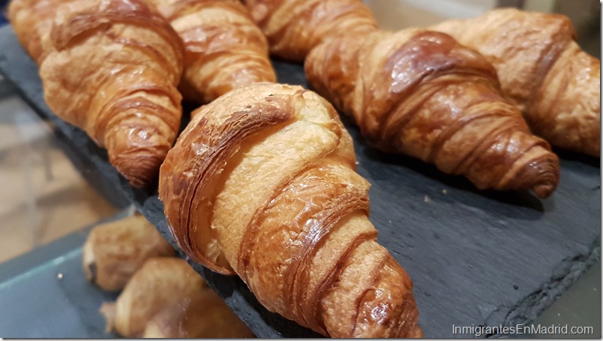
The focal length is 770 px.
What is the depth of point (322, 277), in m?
0.282
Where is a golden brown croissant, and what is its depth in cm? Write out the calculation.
Location: (433, 107)
Edge pixels: (319, 46), (557, 175)
Apparent size = sqrt((557 - 319)^2 + (175 - 46)^2) = 271 px
Real size ≈ 12.5 cm
Distance = focal length * real size / apparent size = 770 * 12.5 / 271 = 35.5 cm
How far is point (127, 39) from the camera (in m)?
0.375
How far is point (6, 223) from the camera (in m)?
0.370
